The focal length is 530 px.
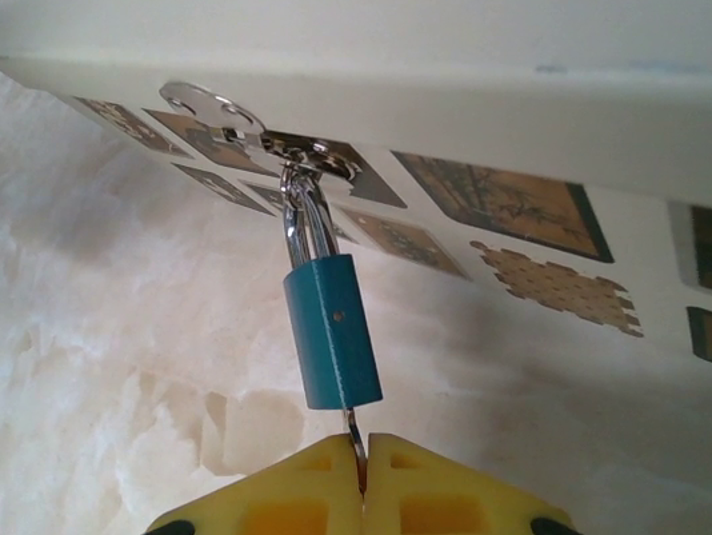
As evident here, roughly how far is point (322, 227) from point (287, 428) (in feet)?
0.240

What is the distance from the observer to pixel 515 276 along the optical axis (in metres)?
0.103

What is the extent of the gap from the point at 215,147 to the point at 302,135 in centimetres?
3.8

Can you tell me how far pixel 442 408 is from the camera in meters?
0.119

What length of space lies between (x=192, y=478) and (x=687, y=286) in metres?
0.135

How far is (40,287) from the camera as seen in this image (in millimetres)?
249

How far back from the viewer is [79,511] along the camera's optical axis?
0.170 m

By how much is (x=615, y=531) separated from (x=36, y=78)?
164mm

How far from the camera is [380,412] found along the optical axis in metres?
0.127

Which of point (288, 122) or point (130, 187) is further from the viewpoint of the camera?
point (130, 187)

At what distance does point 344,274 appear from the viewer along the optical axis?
8.5 cm

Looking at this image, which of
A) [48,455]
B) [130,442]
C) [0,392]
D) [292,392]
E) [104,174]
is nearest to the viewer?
[292,392]

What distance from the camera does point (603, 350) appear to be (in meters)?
0.106

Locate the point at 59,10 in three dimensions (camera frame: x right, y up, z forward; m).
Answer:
(-0.067, 0.058, 0.117)

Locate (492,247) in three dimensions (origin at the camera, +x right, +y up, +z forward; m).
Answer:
(0.024, 0.003, 0.091)

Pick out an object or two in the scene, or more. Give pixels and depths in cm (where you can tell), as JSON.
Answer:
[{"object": "cream box", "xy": [462, 20]}, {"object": "metal hasp", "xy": [278, 143], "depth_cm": 8.6}, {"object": "key", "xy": [354, 438], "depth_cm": 8.7}, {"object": "padlock", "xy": [332, 330], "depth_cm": 8.3}]

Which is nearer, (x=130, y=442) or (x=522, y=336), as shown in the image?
(x=522, y=336)

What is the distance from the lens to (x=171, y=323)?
184 mm
